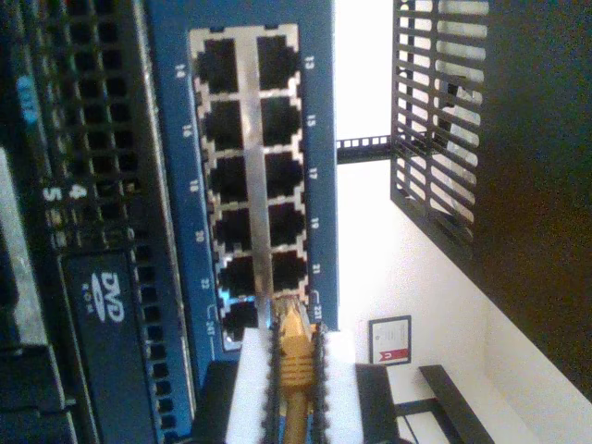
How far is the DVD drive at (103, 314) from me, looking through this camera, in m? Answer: Roughly 0.139 metres from the viewpoint.
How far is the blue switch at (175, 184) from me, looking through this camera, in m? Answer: Roughly 0.142 metres from the viewpoint.
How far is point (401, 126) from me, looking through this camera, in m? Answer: Roughly 0.559 metres from the viewpoint.
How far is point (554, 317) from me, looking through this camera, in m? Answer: Roughly 0.322 metres from the viewpoint.
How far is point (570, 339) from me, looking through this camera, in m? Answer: Roughly 0.309 metres from the viewpoint.
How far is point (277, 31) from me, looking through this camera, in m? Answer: Roughly 0.135 metres from the viewpoint.
